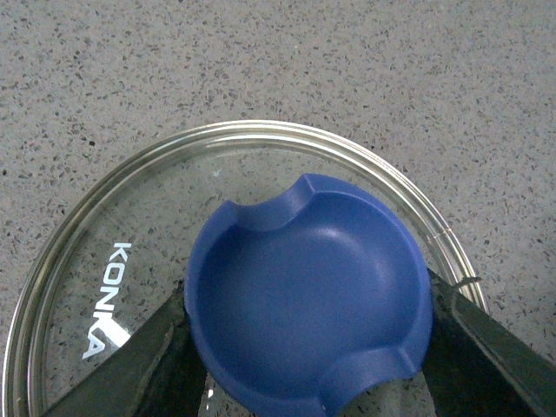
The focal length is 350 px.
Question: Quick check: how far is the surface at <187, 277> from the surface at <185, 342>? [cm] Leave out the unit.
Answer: 1.4

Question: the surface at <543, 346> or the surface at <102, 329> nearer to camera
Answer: surface at <102, 329>

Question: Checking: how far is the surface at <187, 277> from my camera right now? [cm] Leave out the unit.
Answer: 7.7

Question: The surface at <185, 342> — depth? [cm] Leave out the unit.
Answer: 7.3

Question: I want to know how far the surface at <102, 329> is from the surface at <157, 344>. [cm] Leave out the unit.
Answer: 6.3

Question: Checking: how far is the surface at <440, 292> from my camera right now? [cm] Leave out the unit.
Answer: 8.6

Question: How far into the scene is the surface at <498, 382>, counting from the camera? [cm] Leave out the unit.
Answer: 6.4

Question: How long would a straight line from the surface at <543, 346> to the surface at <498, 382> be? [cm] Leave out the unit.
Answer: 10.3

